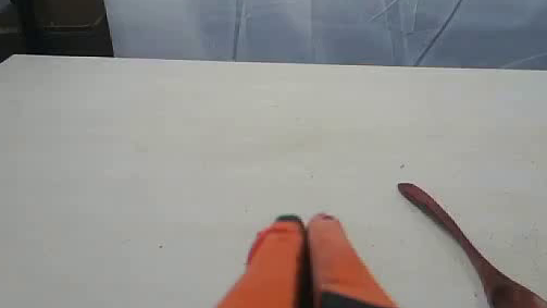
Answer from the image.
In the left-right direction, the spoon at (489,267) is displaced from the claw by 12.5 cm to the right.
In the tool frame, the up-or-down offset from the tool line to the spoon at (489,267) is 15.6 cm down.
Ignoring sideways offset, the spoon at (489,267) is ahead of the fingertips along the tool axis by 20.5 cm.
